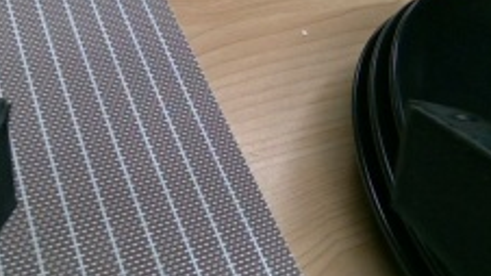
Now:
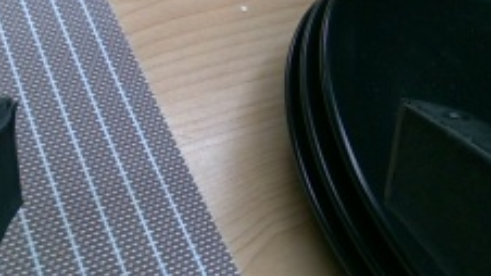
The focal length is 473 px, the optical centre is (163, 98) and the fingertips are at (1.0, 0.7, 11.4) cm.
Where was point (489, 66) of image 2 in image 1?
out of view
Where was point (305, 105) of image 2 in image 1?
[375, 127]
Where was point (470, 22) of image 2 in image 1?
out of view
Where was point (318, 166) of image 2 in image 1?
[388, 185]
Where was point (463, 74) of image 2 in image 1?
out of view
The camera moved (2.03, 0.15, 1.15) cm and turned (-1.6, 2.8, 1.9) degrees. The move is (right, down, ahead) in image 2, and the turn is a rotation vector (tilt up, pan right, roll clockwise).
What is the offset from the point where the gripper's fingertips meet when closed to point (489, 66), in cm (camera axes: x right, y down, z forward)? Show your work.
Same point in image 1: out of view, so can't triangulate
Depth by eye ≈ 21.4 cm
Right of the camera ≈ 14.9 cm
Down from the camera ≈ -1.5 cm
Offset = (right, down, depth) - fingertips = (14.9, -1.5, 21.4) - (1.0, 0.7, 11.4) = (13.9, -2.2, 10.0) cm
Between the fingers? no
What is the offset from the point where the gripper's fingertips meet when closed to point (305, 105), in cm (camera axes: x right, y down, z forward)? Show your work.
Same point in image 1: (375, 127)
Lens distortion: small
Without the rotation = (375, 127) rotated by (1.6, -2.8, -1.9) degrees = (348, 107)
Shift in x = 348 - 305 = 43 px
Pixels from centre = 348 - 163 = 185 px
Depth = (focal length * move right - pixels from centre * move ahead) / shift = (473 * 2.03 - 185 * 1.15) / 43 = (960.19 - 212.75) / 43 = 747.44 / 43 = 17.4 cm
Right of the camera = (x - centre x) * depth / focal length = (305 - 163) * 17.4 / 473 = 5.2 cm
Down from the camera = (y - centre y) * depth / focal length = (105 - 98) * 17.4 / 473 = 0.3 cm
Offset = (right, down, depth) - fingertips = (5.2, 0.3, 17.4) - (1.0, 0.7, 11.4) = (4.2, -0.4, 6.0) cm
Between the fingers? no
